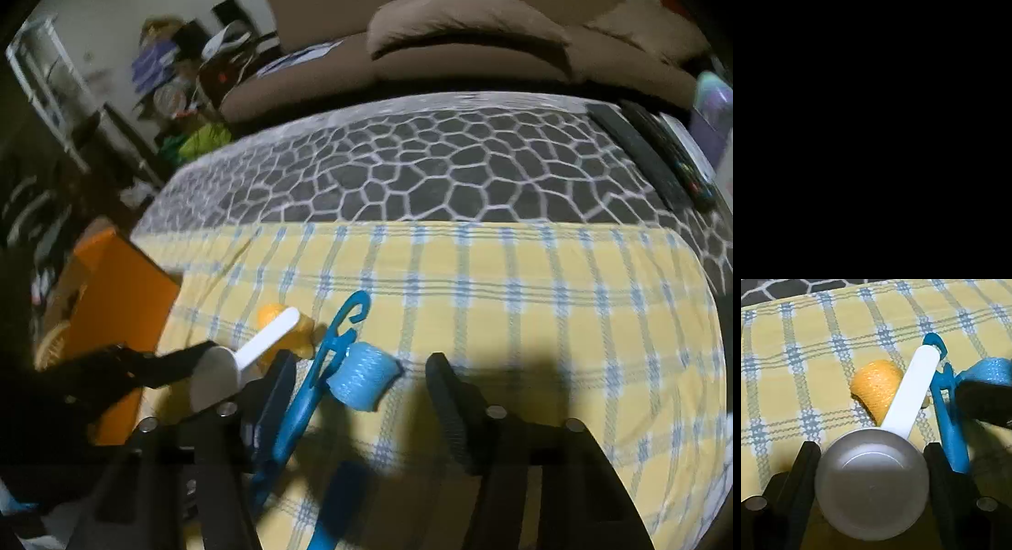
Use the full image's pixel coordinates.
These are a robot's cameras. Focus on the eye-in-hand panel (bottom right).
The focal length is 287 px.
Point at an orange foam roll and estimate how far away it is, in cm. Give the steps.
Pixel: (877, 386)
Edge pixels: (863, 407), (886, 359)
Size in pixels = sqrt((886 - 863)**2 + (407 - 359)**2) = 53 px
Physical size ~ 2.7 cm
Depth = focal length * physical size / size in pixels = 287 * 2.7 / 53 = 14.6 cm
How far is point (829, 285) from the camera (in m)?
0.202
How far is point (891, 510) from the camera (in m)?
0.098
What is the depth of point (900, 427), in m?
0.123
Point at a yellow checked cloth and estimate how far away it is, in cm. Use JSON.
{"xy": [743, 402], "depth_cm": 14.8}
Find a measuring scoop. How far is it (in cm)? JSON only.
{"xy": [872, 490], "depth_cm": 10.0}
